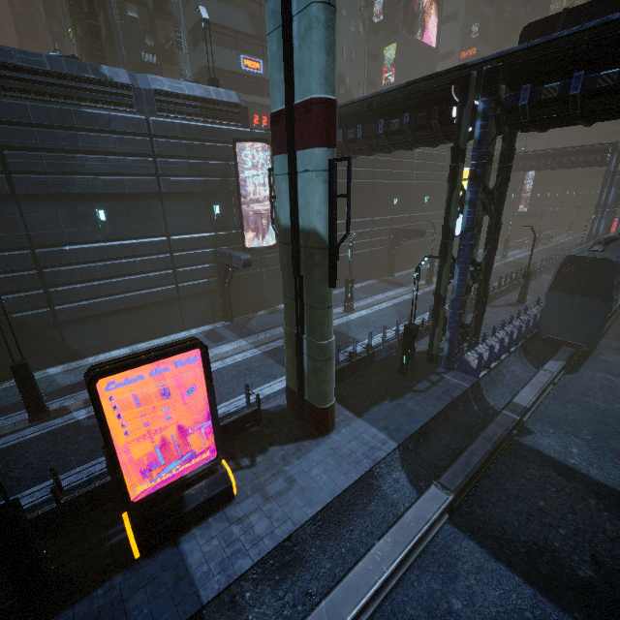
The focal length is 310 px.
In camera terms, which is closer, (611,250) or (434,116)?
(434,116)

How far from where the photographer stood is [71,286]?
15.5 meters

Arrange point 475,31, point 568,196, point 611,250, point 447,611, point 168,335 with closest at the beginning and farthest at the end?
1. point 447,611
2. point 168,335
3. point 611,250
4. point 475,31
5. point 568,196

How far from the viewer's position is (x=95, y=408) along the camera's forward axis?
6.08 m

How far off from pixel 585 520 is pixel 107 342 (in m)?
21.5

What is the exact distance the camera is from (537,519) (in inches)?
359

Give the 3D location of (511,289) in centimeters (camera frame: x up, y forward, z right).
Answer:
(174, 2588, 1678)

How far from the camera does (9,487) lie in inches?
365

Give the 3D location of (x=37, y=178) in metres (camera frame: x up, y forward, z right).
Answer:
(5.82, 13.73, -12.08)

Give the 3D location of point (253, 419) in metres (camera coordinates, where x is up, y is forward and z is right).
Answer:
(-4.04, 11.40, -2.08)

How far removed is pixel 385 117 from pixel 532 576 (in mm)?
17028

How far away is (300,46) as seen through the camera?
24.3ft

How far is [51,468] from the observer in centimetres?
832

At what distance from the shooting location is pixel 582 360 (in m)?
17.5

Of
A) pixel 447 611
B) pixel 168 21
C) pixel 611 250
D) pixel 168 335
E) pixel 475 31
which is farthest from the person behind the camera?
pixel 475 31

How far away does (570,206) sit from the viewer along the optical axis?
6519cm

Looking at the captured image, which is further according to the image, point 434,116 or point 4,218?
point 4,218

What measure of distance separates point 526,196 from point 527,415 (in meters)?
50.3

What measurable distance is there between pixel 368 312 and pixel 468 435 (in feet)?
37.5

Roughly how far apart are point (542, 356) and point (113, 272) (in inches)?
951

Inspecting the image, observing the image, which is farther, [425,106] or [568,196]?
[568,196]

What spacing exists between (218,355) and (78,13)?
31.0 meters

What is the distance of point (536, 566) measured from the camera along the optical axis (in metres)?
8.00
